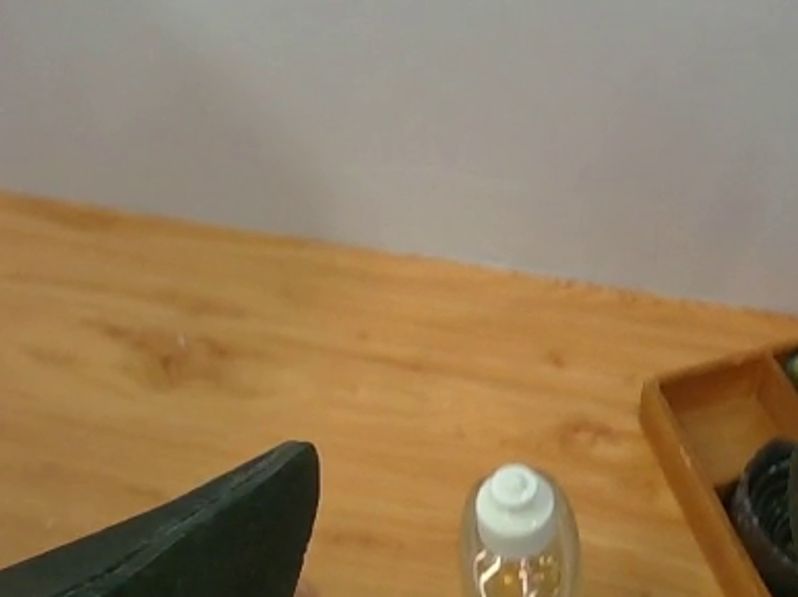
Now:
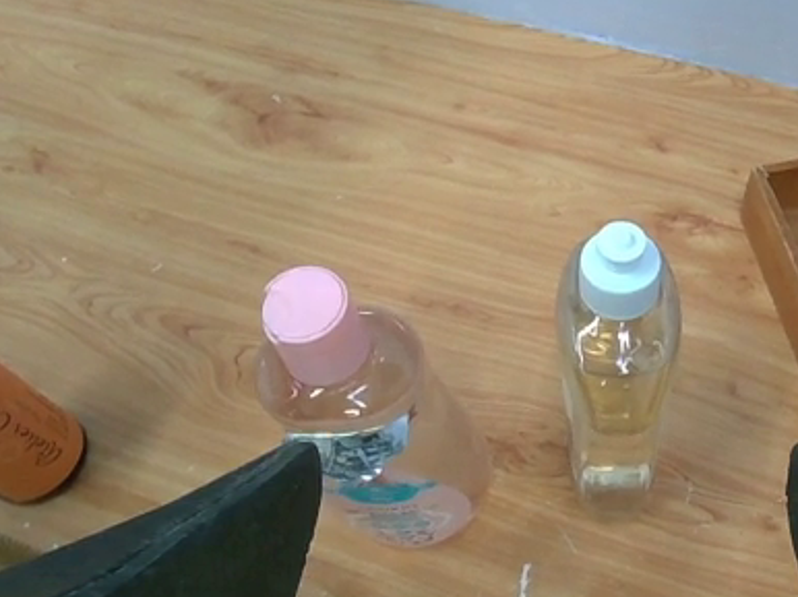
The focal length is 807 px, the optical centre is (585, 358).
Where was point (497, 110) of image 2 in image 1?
[400, 338]
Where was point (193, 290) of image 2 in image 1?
hidden
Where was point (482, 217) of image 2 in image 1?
[389, 444]
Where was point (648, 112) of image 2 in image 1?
[544, 330]
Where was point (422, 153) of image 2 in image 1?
[328, 385]
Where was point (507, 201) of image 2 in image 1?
[413, 426]
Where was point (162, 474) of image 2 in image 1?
out of view
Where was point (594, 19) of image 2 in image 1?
[488, 248]
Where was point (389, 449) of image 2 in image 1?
out of view
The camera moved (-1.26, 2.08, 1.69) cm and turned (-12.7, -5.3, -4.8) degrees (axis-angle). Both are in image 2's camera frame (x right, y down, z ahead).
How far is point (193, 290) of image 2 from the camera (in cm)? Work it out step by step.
In image 1: hidden, so can't triangulate
Depth ≈ 51.3 cm
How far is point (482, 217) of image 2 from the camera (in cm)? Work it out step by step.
In image 1: (389, 444)
Lens distortion: small
Without the rotation = (389, 444) rotated by (12.7, 5.3, 4.8) degrees = (467, 251)
Disparity in y = 251 - 217 = 34 px
Pixels from centre = 251 - 358 = -107 px
Depth = (focal length * move down - pixels from centre * move ahead) / disparity = (807 * 2.08 - (-107) * 1.69) / 34 = (1678.56 - (-180.83)) / 34 = 1859.39 / 34 = 54.7 cm
